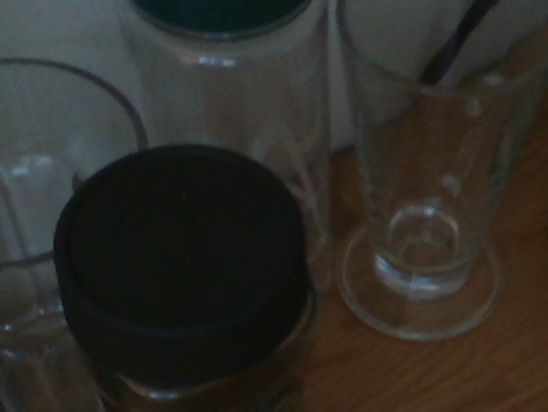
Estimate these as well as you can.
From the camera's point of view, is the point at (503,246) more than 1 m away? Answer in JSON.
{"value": false}
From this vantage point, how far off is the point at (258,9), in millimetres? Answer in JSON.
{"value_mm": 358}
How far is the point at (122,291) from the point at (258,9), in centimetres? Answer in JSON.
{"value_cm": 9.5}
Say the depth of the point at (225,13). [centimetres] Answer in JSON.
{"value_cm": 35.7}
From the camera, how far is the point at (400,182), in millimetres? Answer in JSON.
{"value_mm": 441}
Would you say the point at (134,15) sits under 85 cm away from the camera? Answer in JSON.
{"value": true}
